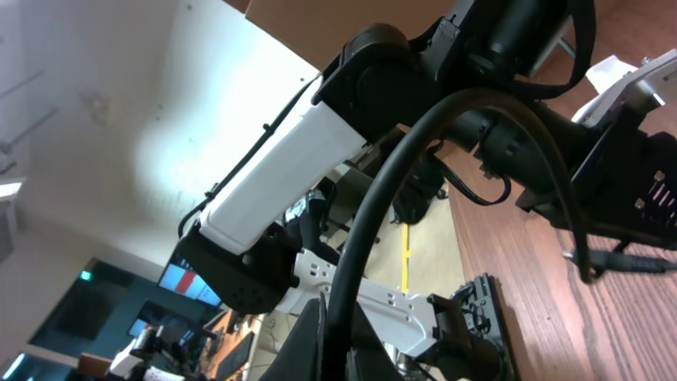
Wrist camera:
[request] distance from camera to the point at column 39, row 221?
A) 3.74 metres B) 1.29 metres C) 2.20 metres
[reply] A
[request] Which of the point at column 99, row 139 or the point at column 656, row 360 is the shorter distance from the camera?
A) the point at column 99, row 139 B) the point at column 656, row 360
[reply] B
[request] Work out how far the point at column 50, row 34 is from the camera's viewpoint.
A) 2.39 metres B) 3.43 metres C) 1.66 metres D) 4.94 metres
[reply] A
[request] More than 3 metres between the camera and the point at column 117, row 267?
A) No B) Yes
[reply] B
[request] Quick one: depth of the point at column 246, row 60?
A) 3.91 metres B) 2.35 metres C) 1.42 metres
[reply] B
[request] What distance separates the point at column 125, row 330 from the camera?
A) 38.92 metres B) 8.33 metres C) 3.85 metres D) 18.00 metres
[reply] C
